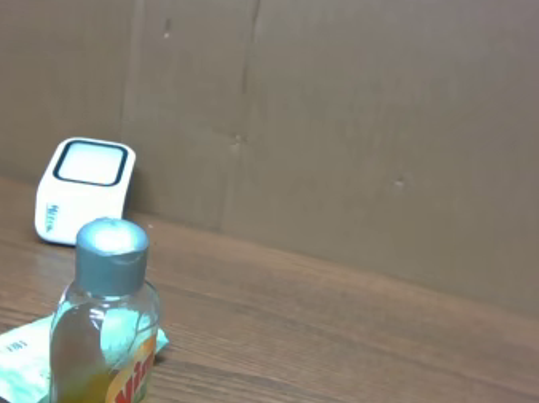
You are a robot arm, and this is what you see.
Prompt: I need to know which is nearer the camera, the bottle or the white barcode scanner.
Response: The bottle

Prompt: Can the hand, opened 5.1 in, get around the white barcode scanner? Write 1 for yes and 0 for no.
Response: 1

